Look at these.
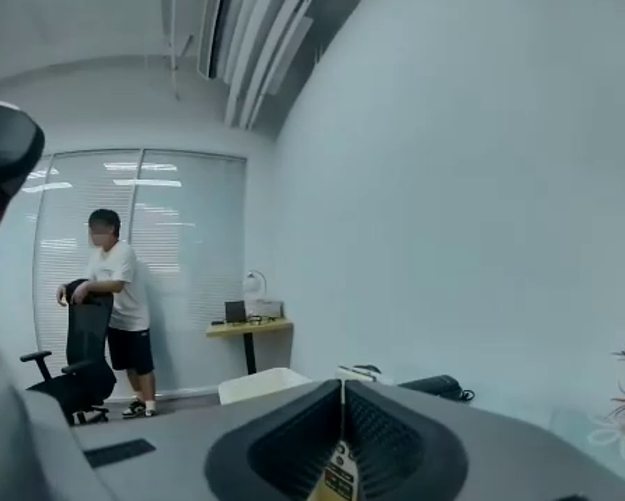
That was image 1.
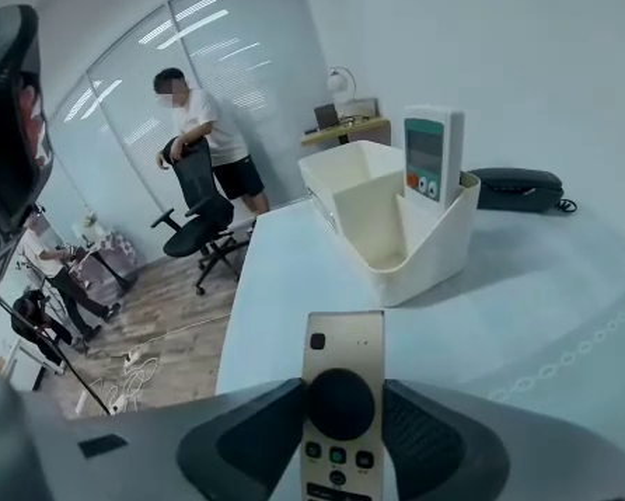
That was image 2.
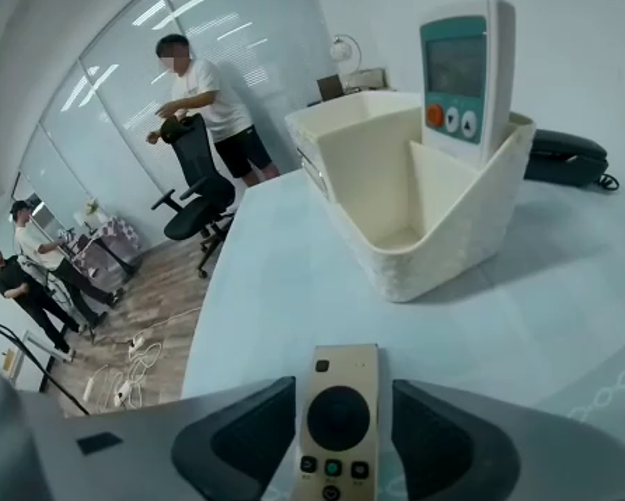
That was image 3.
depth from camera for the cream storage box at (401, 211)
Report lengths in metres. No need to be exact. around 0.18m
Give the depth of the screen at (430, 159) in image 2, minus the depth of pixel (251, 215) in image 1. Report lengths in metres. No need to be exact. -1.97m
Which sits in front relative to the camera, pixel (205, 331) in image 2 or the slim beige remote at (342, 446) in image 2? the slim beige remote at (342, 446) in image 2
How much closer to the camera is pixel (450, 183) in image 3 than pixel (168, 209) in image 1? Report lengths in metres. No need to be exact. 1.75m
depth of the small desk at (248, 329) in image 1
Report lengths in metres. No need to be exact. around 1.44m
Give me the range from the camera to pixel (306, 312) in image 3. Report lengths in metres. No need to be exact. around 0.17m
